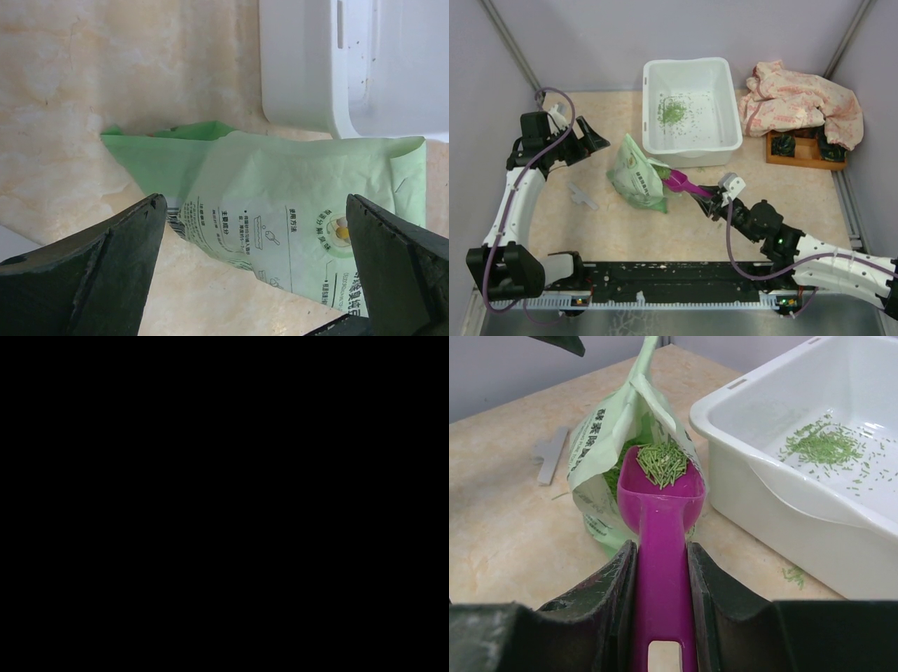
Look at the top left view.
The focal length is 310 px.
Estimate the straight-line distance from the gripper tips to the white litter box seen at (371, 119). 418 mm
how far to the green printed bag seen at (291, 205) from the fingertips 68 mm
